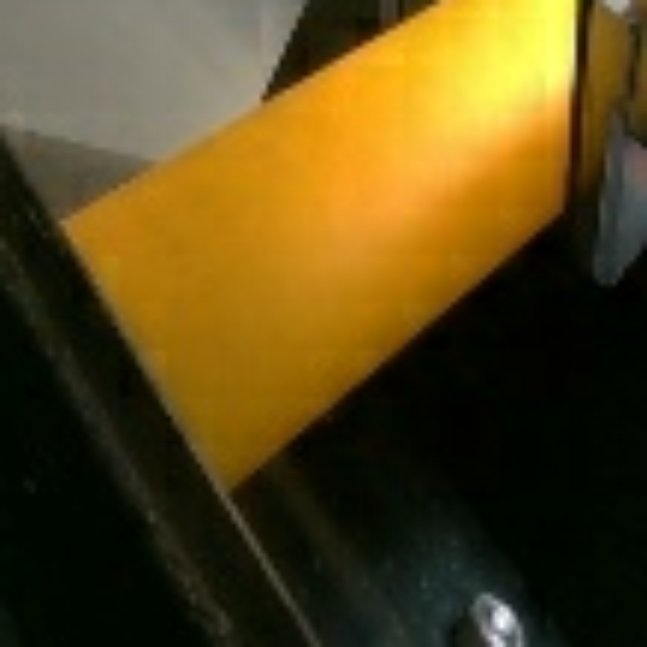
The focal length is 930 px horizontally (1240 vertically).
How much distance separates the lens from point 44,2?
233mm

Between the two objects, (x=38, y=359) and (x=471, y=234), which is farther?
(x=471, y=234)

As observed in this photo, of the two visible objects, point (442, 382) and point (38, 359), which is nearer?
point (38, 359)

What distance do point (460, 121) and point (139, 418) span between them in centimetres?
6.0

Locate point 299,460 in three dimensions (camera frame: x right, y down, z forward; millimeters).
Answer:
(-3, 16, 144)

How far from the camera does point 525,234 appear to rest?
128 mm

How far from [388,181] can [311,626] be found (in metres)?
0.04

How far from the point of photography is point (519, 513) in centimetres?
15.9

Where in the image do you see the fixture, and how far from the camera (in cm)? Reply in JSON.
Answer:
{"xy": [638, 614], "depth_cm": 14.5}

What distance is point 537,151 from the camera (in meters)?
0.12

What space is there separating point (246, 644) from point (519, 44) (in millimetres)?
82

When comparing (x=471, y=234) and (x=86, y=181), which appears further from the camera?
(x=86, y=181)

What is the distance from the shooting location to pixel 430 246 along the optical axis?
0.385 feet

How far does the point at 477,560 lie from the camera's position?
0.15 meters

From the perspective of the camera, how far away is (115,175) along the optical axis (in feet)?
0.56

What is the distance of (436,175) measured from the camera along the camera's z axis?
116 mm

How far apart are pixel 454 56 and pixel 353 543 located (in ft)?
0.18

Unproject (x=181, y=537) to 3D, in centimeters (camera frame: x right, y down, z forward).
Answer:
(-1.0, 1.2, 7.1)
